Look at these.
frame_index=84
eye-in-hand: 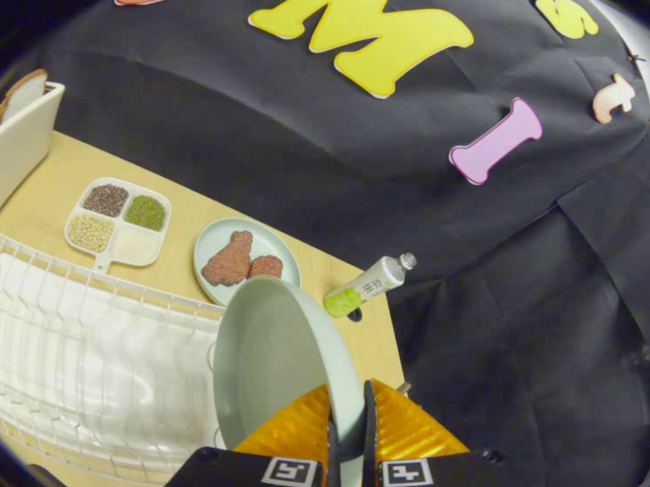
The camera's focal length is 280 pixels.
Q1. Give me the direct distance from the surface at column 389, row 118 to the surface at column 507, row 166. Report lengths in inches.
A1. 15.0 inches

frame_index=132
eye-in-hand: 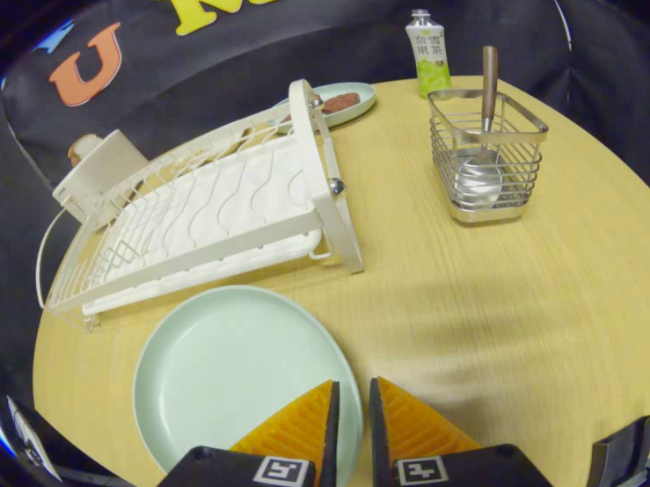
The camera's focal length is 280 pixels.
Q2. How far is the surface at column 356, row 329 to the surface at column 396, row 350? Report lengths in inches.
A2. 1.3 inches

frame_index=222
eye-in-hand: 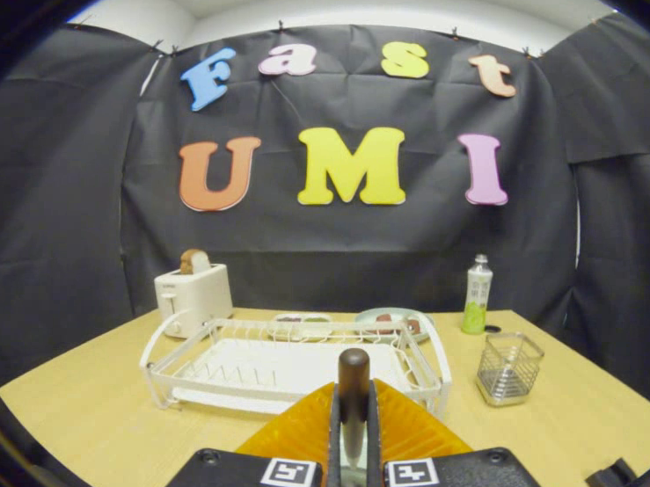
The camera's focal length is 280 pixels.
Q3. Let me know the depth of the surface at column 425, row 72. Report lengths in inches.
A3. 33.6 inches

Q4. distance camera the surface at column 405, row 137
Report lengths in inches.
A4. 34.5 inches

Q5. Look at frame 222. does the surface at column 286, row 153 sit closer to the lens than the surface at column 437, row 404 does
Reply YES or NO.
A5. NO

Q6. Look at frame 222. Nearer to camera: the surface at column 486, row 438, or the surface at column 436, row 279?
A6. the surface at column 486, row 438

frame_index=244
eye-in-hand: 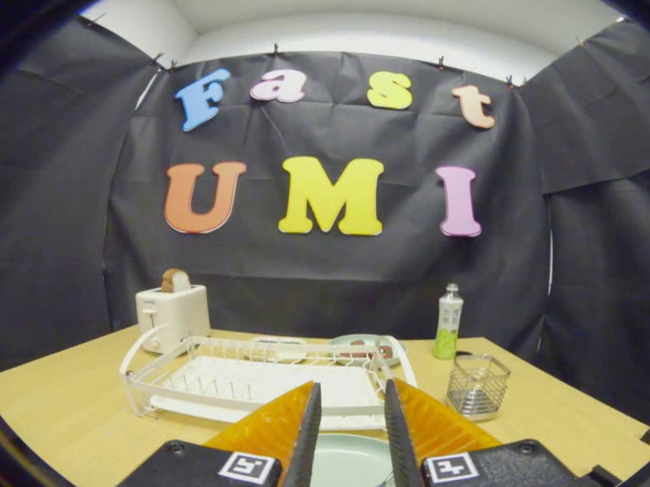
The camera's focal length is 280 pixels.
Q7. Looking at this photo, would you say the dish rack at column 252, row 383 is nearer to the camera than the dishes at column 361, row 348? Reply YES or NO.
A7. YES

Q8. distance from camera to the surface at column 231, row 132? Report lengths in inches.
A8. 37.9 inches

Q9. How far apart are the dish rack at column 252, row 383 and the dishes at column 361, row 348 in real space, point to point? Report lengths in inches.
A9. 8.9 inches

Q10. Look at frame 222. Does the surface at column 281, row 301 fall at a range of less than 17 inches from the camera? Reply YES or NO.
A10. NO

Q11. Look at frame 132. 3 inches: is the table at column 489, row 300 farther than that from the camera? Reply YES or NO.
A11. YES

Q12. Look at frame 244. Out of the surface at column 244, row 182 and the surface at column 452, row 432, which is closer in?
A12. the surface at column 452, row 432

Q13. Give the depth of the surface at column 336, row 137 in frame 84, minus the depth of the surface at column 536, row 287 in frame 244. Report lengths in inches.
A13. -11.9 inches

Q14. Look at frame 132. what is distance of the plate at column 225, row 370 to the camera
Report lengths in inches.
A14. 7.1 inches

